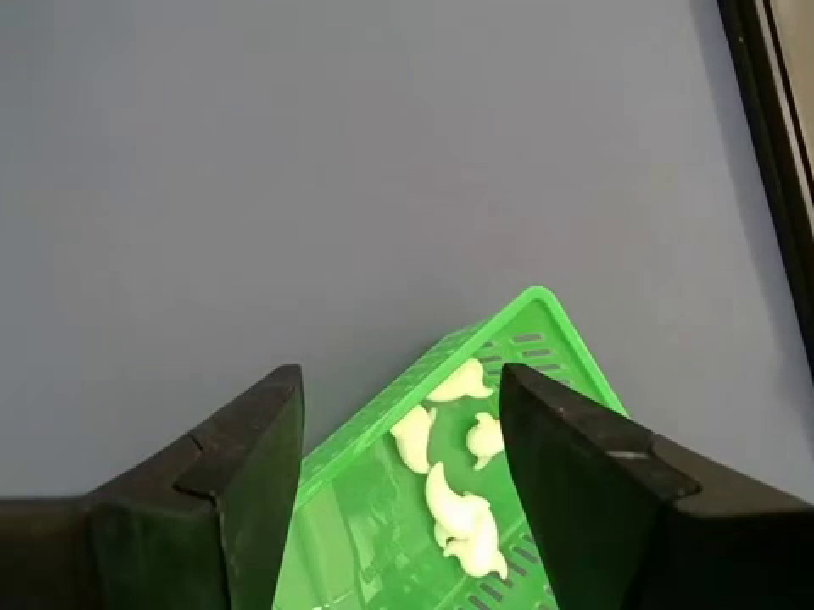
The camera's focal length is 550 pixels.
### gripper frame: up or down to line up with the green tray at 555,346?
down

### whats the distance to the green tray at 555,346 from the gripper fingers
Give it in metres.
0.110

